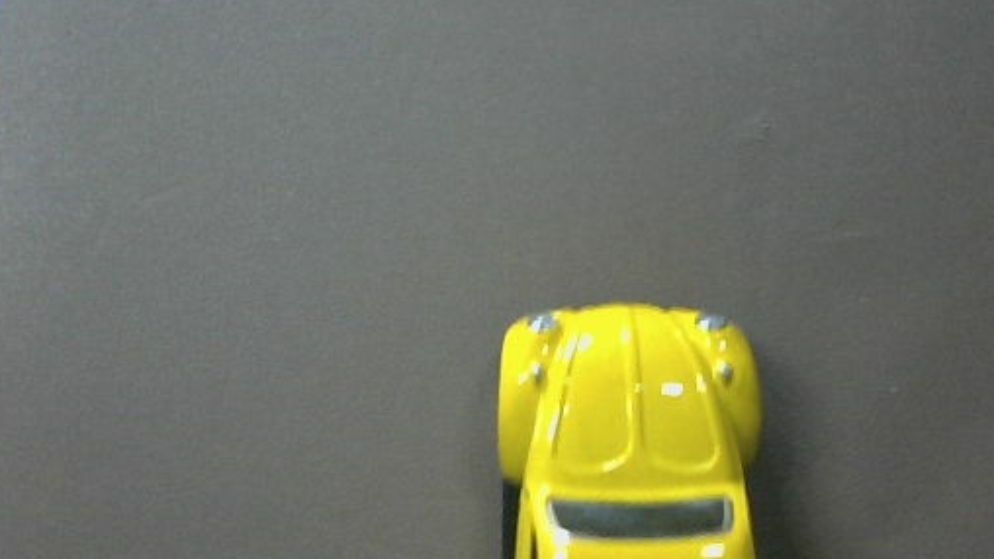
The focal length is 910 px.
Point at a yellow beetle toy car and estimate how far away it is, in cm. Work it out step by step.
Location: (627, 399)
Edge pixels: (501, 466), (744, 466)
Apparent span = 744 - 501 = 243 px
Real span ≈ 4.3 cm
Distance from the camera = focal length * real span / apparent span = 910 * 4.3 / 243 = 16.1 cm
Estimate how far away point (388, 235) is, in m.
0.189
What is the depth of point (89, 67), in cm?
19.5
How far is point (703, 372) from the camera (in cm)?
15.5
